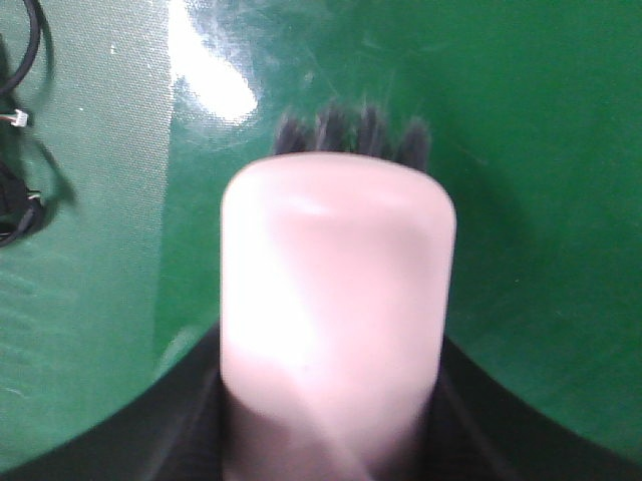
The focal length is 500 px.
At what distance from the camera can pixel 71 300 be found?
0.244 metres

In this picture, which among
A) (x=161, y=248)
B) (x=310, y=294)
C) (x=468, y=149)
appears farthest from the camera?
(x=161, y=248)

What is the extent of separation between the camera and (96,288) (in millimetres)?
241

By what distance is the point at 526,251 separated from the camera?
218 mm

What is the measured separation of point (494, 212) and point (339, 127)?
76mm

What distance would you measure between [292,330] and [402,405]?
0.025 metres

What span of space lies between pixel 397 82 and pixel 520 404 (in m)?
0.150

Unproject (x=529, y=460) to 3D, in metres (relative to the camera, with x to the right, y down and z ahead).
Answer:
(0.027, 0.030, 0.065)

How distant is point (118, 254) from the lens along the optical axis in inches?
9.28

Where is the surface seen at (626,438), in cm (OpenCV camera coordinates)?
(14.8, 10.3, 23.9)

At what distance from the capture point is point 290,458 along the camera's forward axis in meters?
0.087

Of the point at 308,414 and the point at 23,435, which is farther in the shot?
the point at 23,435

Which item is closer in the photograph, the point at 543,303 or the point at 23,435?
the point at 543,303

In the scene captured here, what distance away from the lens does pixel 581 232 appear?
0.214m

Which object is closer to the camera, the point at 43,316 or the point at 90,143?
the point at 90,143

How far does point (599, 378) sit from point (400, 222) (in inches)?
8.04

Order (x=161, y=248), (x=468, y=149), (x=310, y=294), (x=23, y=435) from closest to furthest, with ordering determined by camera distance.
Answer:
(x=310, y=294)
(x=468, y=149)
(x=161, y=248)
(x=23, y=435)

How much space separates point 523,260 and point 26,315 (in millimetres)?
238

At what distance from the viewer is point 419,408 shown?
0.092 meters

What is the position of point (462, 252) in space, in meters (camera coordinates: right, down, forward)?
(0.064, 0.012, 0.221)

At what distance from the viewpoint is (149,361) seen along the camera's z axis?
25.0 cm

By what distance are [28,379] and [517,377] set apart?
0.244m

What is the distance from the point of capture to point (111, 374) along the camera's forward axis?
0.254m
